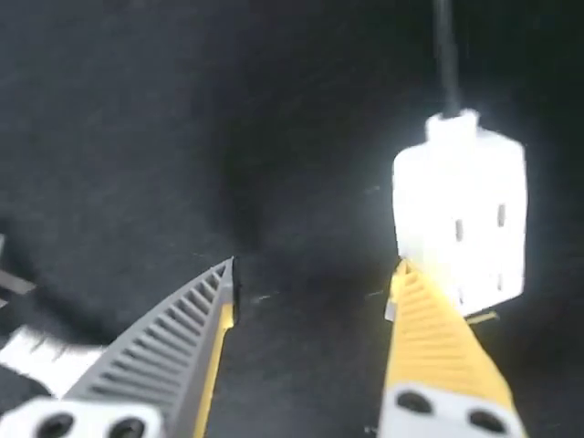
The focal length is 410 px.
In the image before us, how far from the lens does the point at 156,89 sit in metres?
0.12

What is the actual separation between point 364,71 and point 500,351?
0.12 meters

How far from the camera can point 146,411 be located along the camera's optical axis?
2.80 inches

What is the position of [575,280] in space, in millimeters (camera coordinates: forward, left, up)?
(145, -103, -24)

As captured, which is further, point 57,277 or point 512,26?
point 57,277

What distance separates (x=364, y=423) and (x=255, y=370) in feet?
0.18

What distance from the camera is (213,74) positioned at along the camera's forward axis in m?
0.11

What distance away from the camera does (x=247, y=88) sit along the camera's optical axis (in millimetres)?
116

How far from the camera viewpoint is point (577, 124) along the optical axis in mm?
120

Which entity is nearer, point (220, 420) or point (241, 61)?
point (241, 61)

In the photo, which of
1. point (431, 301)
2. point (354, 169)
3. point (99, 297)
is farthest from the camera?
point (99, 297)

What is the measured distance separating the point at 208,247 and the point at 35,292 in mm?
64

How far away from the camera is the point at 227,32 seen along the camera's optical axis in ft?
0.36

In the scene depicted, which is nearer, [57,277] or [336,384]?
[57,277]

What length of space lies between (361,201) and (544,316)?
0.09 meters

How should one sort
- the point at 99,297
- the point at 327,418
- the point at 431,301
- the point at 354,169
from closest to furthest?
the point at 431,301 → the point at 354,169 → the point at 99,297 → the point at 327,418

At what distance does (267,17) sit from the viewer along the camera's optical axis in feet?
0.35

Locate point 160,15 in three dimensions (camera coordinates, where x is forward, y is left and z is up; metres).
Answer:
(0.106, 0.031, 0.050)

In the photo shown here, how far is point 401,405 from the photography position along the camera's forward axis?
7.6 cm

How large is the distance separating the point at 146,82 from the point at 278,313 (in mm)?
89

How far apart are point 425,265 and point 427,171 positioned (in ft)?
0.10

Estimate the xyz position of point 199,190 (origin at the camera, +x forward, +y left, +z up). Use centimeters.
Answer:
(12.9, 2.6, 0.7)

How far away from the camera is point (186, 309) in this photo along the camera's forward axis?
10.4 cm
